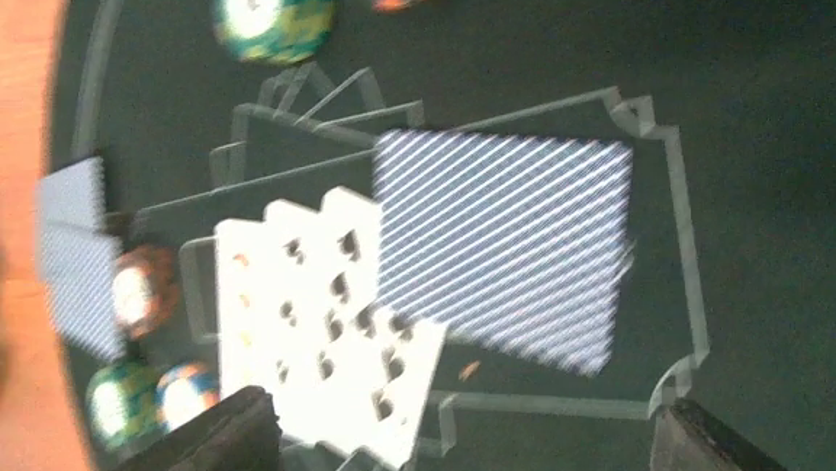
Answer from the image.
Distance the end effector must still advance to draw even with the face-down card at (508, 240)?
Something like 8.1 centimetres.

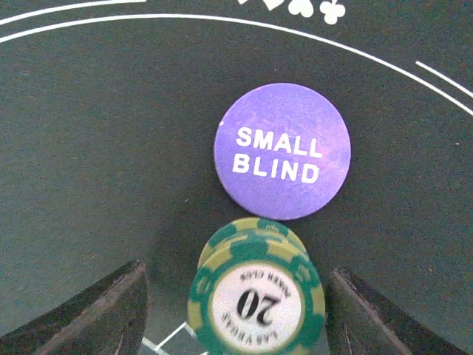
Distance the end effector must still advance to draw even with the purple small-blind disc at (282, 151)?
Something like 2.2 centimetres.

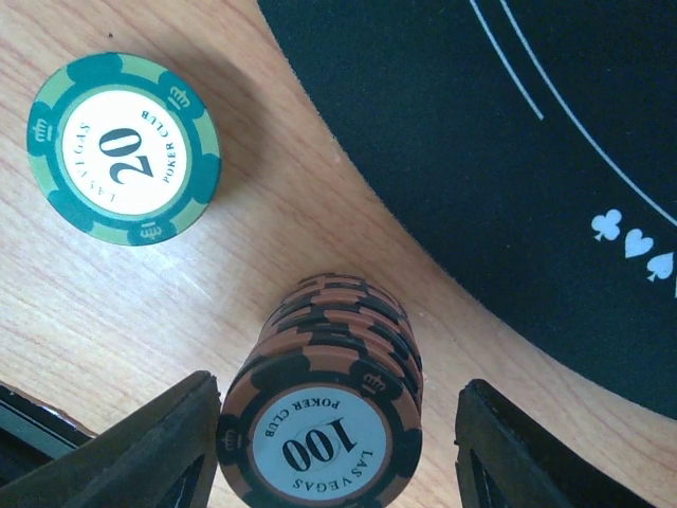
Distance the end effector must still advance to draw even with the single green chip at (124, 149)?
Something like 1.6 centimetres.

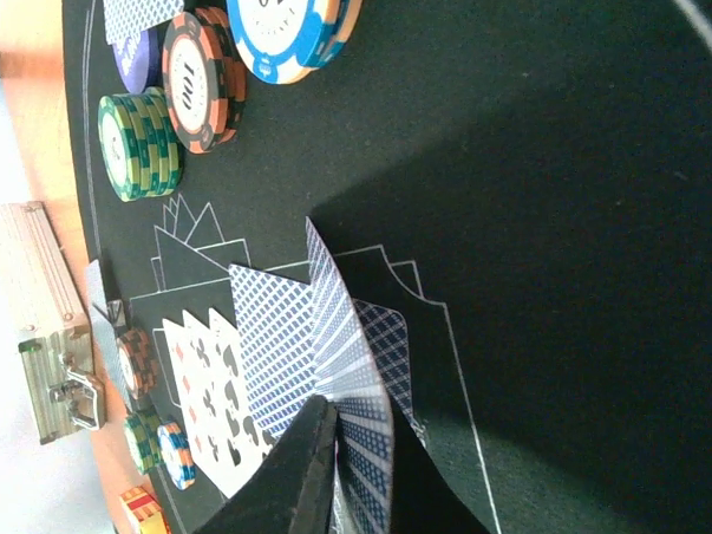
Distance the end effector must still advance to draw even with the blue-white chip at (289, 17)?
Something like 3.4 centimetres.

